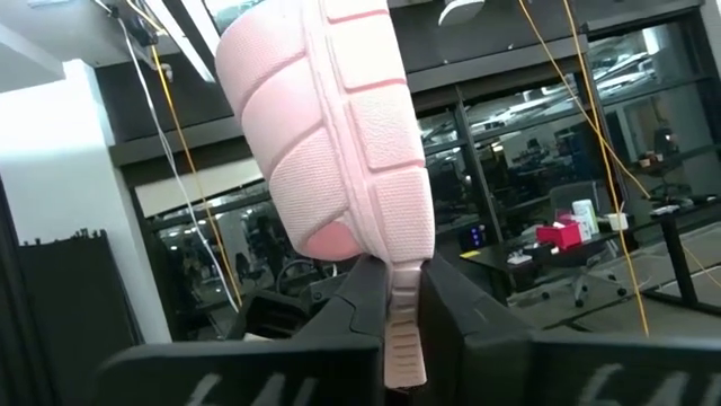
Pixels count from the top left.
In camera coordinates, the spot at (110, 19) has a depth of 113.1 in.
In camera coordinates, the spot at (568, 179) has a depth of 160.7 in.
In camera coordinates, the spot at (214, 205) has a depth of 141.1 in.
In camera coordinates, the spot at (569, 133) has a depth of 163.1 in.
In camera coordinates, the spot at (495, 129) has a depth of 160.7 in.
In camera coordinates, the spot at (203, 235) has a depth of 140.2 in.
